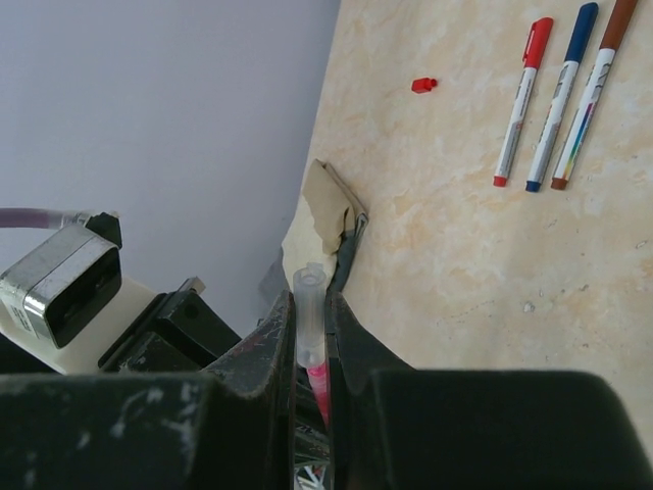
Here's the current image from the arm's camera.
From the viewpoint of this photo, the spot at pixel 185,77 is 70.4cm away.
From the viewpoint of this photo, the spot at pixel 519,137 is 33.5cm away.
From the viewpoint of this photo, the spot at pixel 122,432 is 3.1cm away.
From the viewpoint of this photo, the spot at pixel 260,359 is 8.6cm away.
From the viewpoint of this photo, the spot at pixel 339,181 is 58.9cm away.
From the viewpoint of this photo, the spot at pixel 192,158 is 72.5cm away.
